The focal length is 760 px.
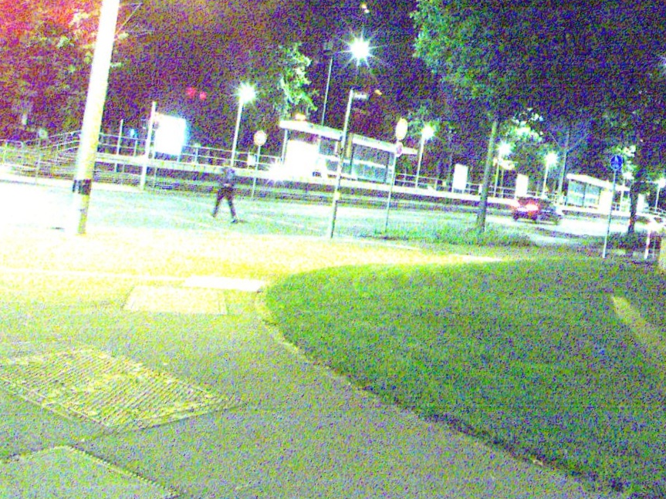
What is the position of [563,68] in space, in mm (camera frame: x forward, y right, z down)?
(22292, 7049, -5355)

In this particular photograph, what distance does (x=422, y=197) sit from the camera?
180 feet

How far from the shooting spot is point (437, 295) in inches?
313

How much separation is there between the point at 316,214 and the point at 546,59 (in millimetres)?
11348

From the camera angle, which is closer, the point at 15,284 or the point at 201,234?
the point at 15,284

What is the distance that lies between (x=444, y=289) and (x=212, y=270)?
3.86m

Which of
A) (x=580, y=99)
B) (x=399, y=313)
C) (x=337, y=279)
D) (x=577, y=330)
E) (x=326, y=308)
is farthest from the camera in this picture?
(x=580, y=99)

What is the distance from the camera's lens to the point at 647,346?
5.71m

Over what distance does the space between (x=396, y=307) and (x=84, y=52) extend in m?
46.2

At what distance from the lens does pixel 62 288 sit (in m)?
8.52

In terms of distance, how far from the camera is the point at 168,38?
72841 mm

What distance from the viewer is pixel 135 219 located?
2009cm

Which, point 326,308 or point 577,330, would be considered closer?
point 577,330

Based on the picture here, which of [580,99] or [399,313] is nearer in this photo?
[399,313]

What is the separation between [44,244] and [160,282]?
3.94 meters

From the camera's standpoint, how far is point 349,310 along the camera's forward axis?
7642 mm

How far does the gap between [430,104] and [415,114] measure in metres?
1.84

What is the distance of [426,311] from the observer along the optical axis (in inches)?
282

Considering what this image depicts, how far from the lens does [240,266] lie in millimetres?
11472

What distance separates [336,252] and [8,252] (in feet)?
19.8

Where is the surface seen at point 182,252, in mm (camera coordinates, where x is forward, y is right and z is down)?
(12748, -2319, 31)

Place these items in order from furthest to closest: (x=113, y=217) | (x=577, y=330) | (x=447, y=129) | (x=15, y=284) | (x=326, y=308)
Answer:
(x=447, y=129) > (x=113, y=217) > (x=15, y=284) > (x=326, y=308) > (x=577, y=330)

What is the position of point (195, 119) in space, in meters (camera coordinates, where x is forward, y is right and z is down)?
(67.80, -11.46, -10.83)
